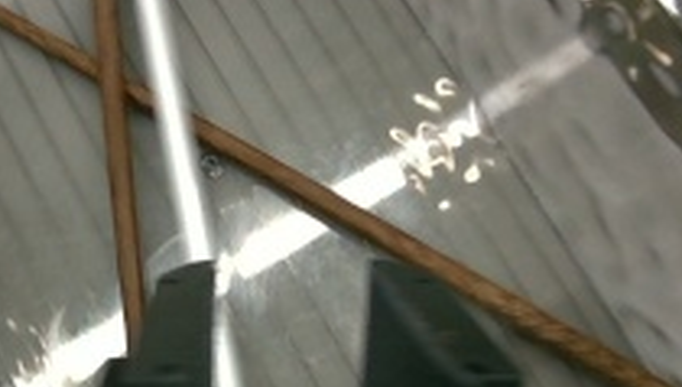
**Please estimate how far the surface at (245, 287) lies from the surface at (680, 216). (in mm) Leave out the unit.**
113

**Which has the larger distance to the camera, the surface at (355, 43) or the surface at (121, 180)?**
surface at (355, 43)

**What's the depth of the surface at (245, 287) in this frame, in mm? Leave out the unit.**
187

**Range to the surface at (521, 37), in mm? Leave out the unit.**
194

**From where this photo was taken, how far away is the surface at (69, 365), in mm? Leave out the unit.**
174

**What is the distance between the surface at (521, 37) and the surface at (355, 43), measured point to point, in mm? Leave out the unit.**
45

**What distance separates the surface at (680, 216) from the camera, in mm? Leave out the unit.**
194

